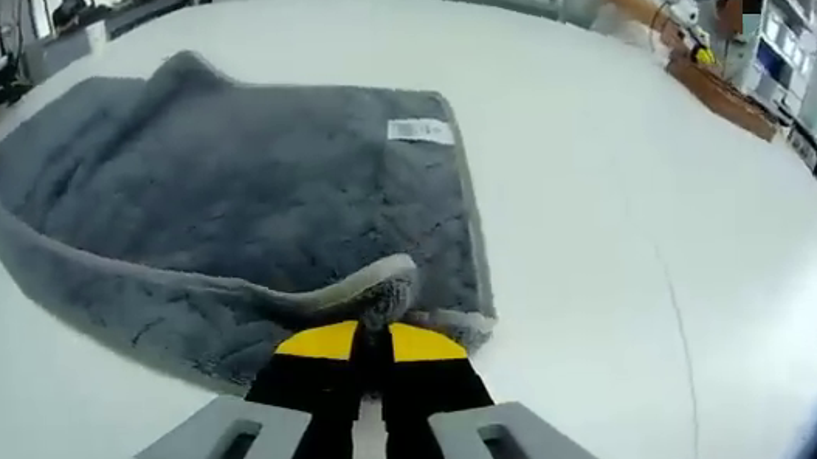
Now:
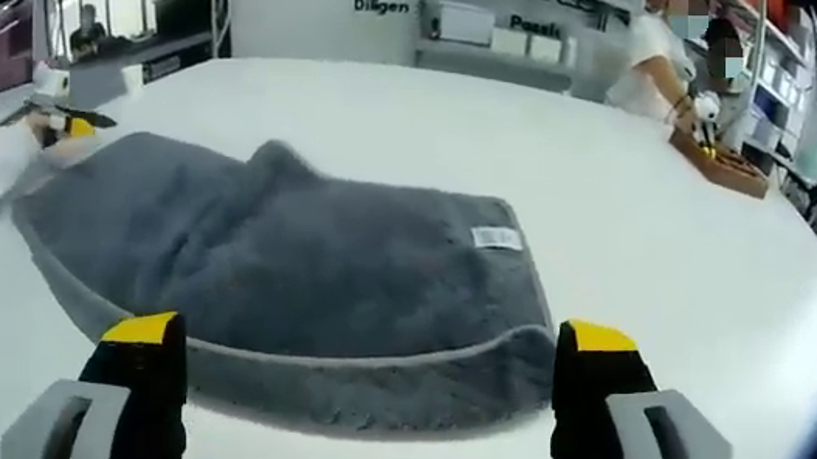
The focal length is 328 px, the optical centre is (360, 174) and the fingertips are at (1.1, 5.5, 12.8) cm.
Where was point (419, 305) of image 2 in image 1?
[292, 208]
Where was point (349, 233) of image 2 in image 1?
[237, 133]
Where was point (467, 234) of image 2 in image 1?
[380, 127]
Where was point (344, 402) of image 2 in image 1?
[156, 326]
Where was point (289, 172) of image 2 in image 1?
[195, 82]
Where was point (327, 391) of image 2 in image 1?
[142, 309]
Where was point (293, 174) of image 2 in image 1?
[200, 83]
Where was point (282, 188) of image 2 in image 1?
[183, 97]
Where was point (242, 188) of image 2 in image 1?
[141, 100]
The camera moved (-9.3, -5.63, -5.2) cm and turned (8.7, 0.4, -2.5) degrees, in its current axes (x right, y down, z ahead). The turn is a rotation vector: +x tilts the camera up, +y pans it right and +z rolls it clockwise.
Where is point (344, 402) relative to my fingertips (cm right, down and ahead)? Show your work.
In image 1: (156, 326)
Lens distortion: too large to triangulate
Depth ~ 17.1 cm
Right of the camera ~ -1.0 cm
Down from the camera ~ 14.4 cm
Offset = (right, down, depth) - fingertips = (-1.0, 14.4, 17.1) - (1.1, 5.5, 12.8) = (-2.1, 8.9, 4.3) cm
Between the fingers? no
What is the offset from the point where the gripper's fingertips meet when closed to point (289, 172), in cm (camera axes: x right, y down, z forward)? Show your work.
In image 1: (195, 82)
Lens distortion: too large to triangulate
Depth ~ 36.7 cm
Right of the camera ~ -8.1 cm
Down from the camera ~ -0.2 cm
Offset = (right, down, depth) - fingertips = (-8.1, -0.2, 36.7) - (1.1, 5.5, 12.8) = (-9.2, -5.7, 23.9) cm
Between the fingers? no
